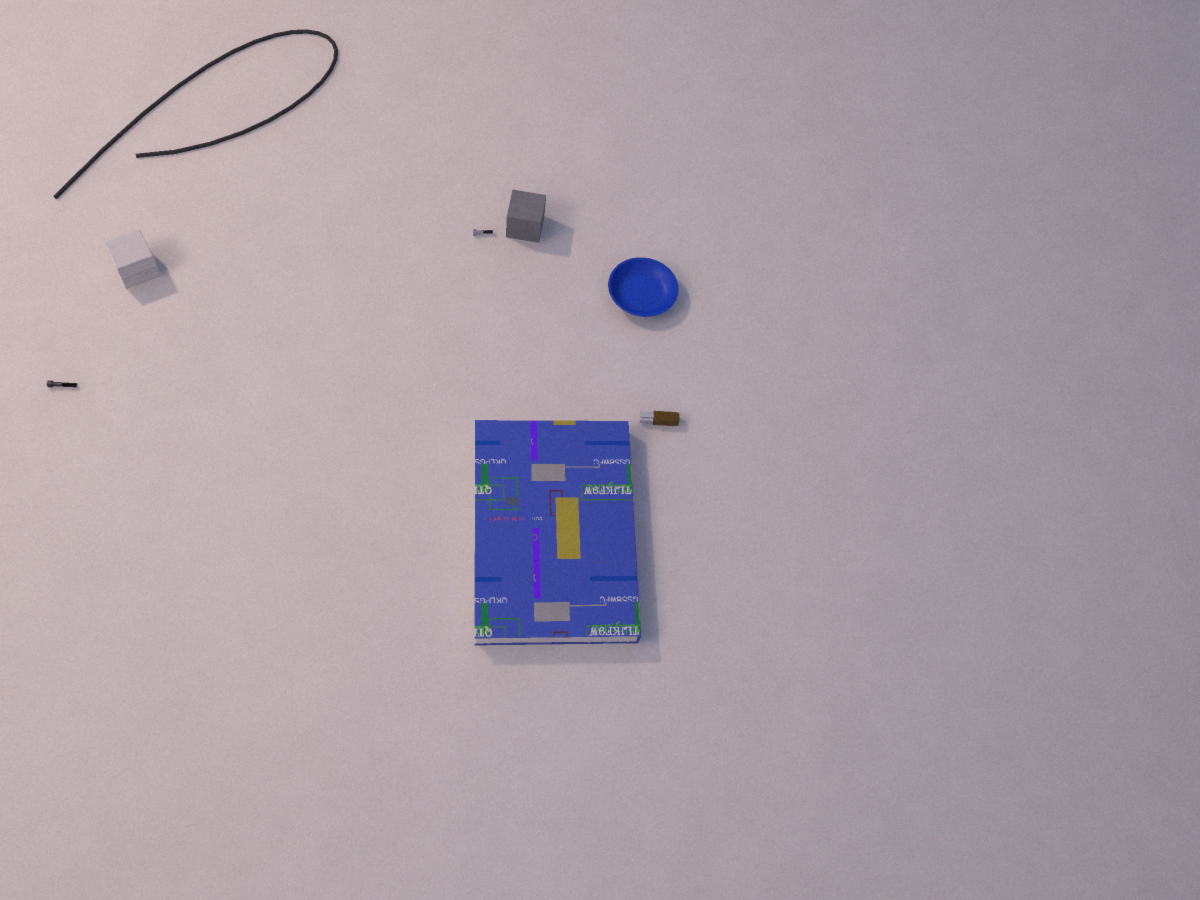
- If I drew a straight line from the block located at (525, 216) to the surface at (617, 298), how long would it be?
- The distance is about 0.5 feet.
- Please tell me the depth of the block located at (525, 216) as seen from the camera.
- Approximately 4.8 feet.
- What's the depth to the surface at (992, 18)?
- 5.7 feet from the camera.
